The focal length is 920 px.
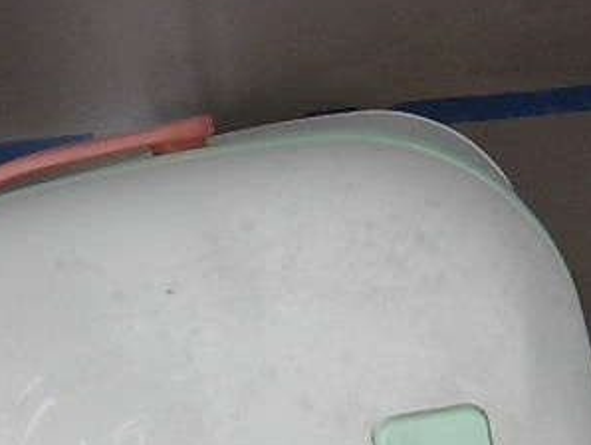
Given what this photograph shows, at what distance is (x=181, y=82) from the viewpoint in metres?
0.381

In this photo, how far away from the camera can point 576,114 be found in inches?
14.10

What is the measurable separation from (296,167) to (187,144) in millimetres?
45

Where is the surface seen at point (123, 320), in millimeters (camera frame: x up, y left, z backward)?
(-22, 37, -205)

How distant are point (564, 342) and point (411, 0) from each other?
0.197m

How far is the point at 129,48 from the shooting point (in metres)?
0.381

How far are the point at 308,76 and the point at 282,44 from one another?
0.016 meters

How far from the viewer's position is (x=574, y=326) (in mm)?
204

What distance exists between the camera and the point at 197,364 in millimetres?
203

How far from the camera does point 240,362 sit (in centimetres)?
20.2

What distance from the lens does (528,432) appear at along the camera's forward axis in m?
0.198

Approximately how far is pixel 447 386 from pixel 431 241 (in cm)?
3.2

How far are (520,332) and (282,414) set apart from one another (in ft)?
0.180

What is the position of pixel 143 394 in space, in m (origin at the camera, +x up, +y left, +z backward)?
(-0.038, 0.033, -0.206)

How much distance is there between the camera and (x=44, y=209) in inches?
8.47

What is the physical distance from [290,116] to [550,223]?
0.373 ft

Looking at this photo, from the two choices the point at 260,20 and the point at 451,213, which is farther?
the point at 260,20

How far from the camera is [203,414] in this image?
20.4 centimetres

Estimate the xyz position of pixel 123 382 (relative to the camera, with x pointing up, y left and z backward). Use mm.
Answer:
(-35, 38, -206)

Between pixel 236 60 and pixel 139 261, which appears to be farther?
pixel 236 60

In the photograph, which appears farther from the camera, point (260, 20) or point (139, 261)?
point (260, 20)
